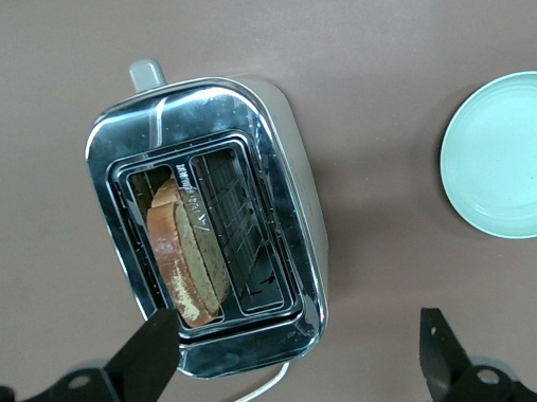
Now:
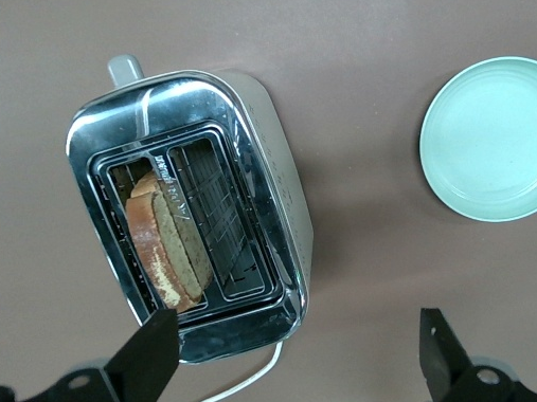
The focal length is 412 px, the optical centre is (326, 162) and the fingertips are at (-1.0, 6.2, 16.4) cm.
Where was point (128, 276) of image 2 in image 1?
[144, 287]
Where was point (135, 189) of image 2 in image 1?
[155, 199]
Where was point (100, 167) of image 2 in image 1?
[119, 174]
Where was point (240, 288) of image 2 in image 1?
[258, 302]
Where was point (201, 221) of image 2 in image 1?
[220, 232]
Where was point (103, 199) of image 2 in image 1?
[121, 207]
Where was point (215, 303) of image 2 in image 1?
[232, 317]
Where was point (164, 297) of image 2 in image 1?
[183, 312]
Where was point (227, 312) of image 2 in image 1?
[243, 326]
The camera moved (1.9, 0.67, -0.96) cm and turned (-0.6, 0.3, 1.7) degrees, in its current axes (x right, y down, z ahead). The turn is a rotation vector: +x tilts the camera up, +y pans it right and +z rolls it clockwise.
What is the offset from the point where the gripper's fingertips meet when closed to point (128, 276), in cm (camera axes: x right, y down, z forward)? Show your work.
Match in image 1: (144, 287)
Lens distortion: small
With the camera's turn undone = (144, 287) rotated by (0.6, -0.3, -1.7) degrees = (146, 288)
Parallax in x = 146 - 128 = 18 px
Pixels from centre = 146 - 326 = -180 px
Depth = (focal length × move right - pixels from centre × move ahead) / parallax = (412 × 1.9 - (-180) × (-0.96)) / 18 = (782.8 - 172.8) / 18 = 610 / 18 = 33.9 cm
Right of the camera ≈ -16.5 cm
Down from the camera ≈ 9.5 cm
From the fingertips = (right, down, depth) - fingertips = (-16.5, 9.5, 33.9) - (-1.0, 6.2, 16.4) = (-15.5, 3.3, 17.5) cm
Would closing now pinch that exact spot? no
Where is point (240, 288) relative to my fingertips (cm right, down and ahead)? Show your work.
Match in image 1: (258, 302)
Lens distortion: small
With the camera's turn undone = (258, 302) rotated by (0.6, -0.3, -1.7) degrees = (260, 299)
Parallax in x = 260 - 240 = 20 px
Pixels from centre = 260 - 326 = -66 px
Depth = (focal length × move right - pixels from centre × move ahead) / parallax = (412 × 1.9 - (-66) × (-0.96)) / 20 = (782.8 - 63.36) / 20 = 719.44 / 20 = 36.0 cm
Right of the camera = (x - centre x) × depth / focal length = (240 - 326) × 36.0 / 412 = -7.5 cm
Down from the camera = (y - centre y) × depth / focal length = (288 - 162) × 36.0 / 412 = 11.0 cm
From the fingertips = (right, down, depth) - fingertips = (-7.5, 11.0, 36.0) - (-1.0, 6.2, 16.4) = (-6.5, 4.8, 19.6) cm
Would closing now pinch that exact spot? no
